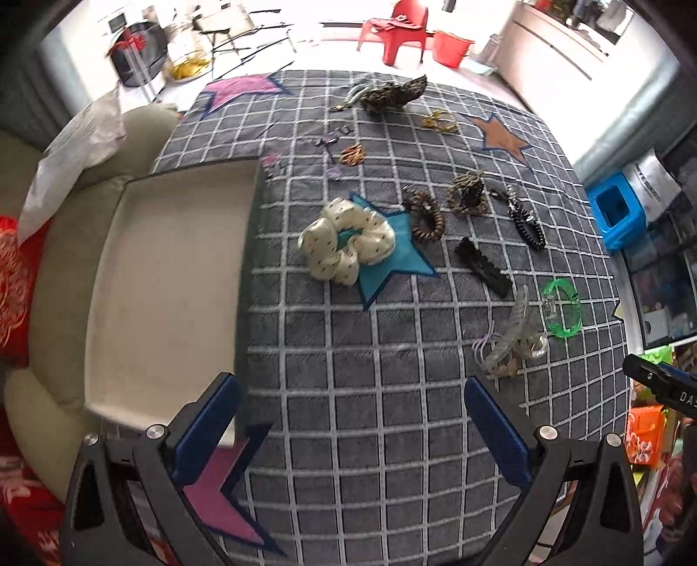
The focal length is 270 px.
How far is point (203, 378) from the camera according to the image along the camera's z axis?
22.4 cm

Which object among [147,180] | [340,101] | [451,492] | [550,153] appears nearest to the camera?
[451,492]

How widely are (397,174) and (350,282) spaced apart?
16.1 centimetres

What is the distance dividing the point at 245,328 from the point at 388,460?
183 mm

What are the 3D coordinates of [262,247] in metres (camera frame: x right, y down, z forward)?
(-0.092, -0.052, 0.267)

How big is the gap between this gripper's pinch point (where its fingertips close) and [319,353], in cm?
11.6

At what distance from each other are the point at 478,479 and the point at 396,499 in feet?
0.30

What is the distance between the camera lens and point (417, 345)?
0.824 ft

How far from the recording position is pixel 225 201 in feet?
0.90

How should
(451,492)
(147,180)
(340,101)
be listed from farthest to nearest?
(340,101), (147,180), (451,492)

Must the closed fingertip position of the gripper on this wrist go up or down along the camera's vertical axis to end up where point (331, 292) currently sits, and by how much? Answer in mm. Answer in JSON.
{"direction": "up", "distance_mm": 40}

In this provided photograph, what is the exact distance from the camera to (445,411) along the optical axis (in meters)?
0.23

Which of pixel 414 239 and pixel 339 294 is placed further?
pixel 414 239

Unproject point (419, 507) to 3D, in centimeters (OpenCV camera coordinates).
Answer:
(6.9, 21.1, 20.4)

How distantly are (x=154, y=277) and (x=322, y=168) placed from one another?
237mm

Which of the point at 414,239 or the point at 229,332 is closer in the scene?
the point at 229,332

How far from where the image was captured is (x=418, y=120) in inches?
13.71

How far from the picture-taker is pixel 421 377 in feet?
0.80

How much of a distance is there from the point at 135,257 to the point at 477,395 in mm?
360

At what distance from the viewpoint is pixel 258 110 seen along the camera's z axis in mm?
334

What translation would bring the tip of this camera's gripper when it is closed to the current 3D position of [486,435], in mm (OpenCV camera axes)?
(52, 18, -46)

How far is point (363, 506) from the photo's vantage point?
0.665 ft

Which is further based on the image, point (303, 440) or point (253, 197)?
point (253, 197)

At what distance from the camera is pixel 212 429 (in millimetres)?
83

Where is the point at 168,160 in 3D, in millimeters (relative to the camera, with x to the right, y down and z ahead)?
(-273, -206, 294)

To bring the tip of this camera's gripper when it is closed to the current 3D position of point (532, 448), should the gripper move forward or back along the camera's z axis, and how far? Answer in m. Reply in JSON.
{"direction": "back", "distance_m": 0.071}

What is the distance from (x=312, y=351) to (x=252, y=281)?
92 millimetres
